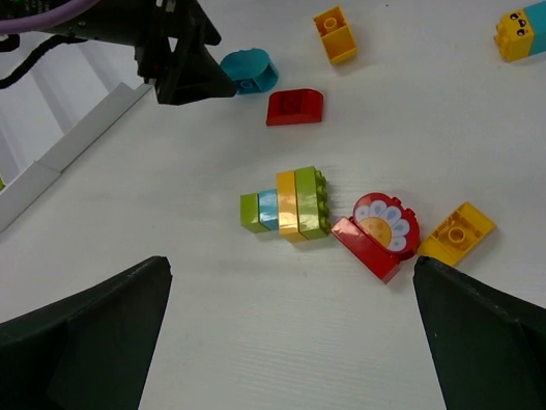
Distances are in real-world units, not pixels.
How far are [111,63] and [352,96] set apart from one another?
36.2 centimetres

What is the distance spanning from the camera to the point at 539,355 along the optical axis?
71 millimetres

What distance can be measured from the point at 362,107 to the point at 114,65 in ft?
1.209

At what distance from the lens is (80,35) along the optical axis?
34.5cm

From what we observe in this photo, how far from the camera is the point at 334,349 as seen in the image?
14.13 inches

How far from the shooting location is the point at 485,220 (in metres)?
0.327

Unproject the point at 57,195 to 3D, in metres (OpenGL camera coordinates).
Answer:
(-0.286, 0.012, -0.551)

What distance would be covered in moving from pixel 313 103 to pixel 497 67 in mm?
181

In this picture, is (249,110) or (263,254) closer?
(263,254)

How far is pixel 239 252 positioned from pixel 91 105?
0.325 m

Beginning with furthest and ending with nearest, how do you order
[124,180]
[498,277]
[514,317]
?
1. [124,180]
2. [498,277]
3. [514,317]

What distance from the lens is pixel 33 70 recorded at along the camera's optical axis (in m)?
0.653

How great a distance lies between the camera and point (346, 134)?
42.0 cm

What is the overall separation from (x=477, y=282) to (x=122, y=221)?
17.78 inches

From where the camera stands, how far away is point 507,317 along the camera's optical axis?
85 mm

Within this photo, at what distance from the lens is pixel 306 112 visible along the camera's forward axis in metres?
0.424

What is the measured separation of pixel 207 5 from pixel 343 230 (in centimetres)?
38.6

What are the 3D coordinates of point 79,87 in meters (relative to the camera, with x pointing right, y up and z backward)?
(-0.280, 0.169, -0.598)

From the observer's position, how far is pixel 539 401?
0.071m

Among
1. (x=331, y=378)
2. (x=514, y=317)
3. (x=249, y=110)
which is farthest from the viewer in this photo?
(x=249, y=110)

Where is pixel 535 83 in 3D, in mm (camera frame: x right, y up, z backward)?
(242, 112, -364)

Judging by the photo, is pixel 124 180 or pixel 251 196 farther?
pixel 124 180

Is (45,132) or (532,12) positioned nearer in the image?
(532,12)
